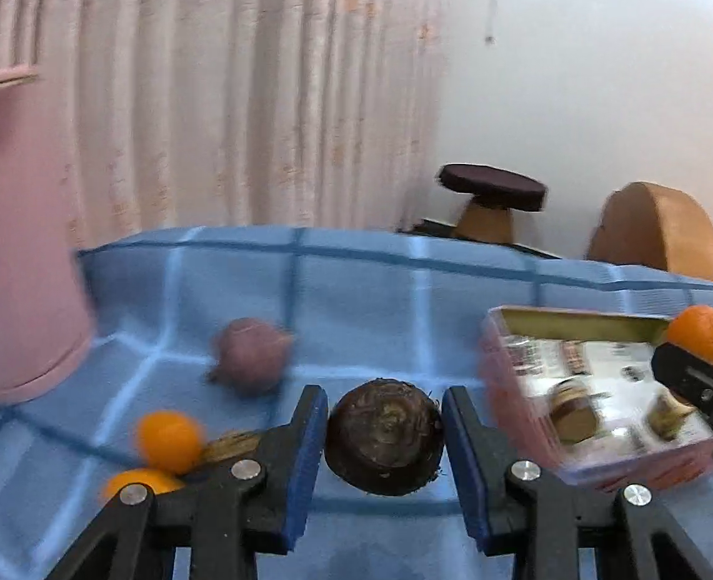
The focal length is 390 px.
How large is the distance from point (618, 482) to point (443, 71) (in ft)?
8.546

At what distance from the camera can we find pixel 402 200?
7.657 ft

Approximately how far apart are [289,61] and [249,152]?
34.2cm

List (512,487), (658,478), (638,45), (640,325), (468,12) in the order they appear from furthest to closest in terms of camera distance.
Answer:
(468,12), (638,45), (640,325), (658,478), (512,487)

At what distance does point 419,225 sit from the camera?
260.8 cm

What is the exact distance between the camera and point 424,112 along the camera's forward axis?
85.30 inches

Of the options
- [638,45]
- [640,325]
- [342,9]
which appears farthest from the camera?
[638,45]

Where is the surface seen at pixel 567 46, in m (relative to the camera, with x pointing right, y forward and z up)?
(1.269, 1.754, 1.518)

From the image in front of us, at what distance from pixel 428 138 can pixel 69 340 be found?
7.942 feet

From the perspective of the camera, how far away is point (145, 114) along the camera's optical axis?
825 mm

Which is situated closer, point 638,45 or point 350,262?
point 350,262

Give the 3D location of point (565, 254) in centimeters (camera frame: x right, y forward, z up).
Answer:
(141.8, 234.3, 25.0)

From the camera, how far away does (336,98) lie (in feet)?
4.775

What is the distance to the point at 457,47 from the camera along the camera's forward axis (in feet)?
6.854

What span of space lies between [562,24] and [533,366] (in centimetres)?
248.4

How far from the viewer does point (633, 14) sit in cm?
141.0

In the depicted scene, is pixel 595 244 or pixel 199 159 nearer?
pixel 199 159

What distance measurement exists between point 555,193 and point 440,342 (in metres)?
2.380

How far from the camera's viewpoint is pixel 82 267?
31.0 cm

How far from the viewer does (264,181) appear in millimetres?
1303

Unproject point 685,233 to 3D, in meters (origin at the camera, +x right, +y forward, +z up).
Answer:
(1.093, 0.924, 0.198)

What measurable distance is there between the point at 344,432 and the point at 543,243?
8.654 ft
